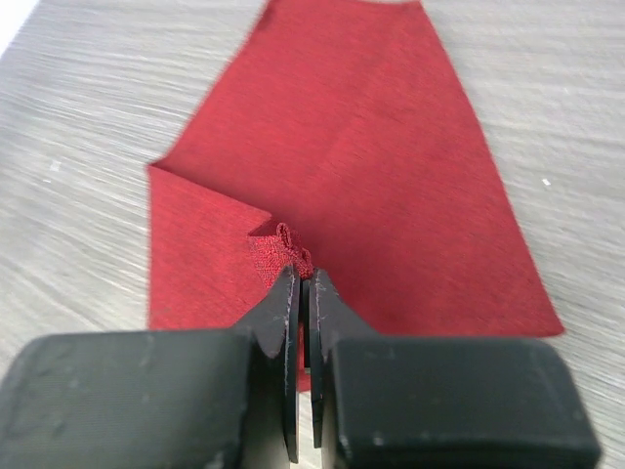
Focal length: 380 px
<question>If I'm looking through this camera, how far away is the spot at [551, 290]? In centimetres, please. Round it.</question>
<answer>I'd estimate 20 centimetres.</answer>
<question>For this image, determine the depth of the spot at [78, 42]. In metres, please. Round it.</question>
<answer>That's 0.46 metres.</answer>
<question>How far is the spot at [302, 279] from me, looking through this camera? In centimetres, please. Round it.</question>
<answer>It's 13 centimetres away.</answer>
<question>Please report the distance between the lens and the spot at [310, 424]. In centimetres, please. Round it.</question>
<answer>6 centimetres or so.</answer>
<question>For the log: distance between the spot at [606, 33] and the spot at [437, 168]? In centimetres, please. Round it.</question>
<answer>~14 centimetres</answer>
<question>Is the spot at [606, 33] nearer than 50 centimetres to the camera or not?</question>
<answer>yes</answer>
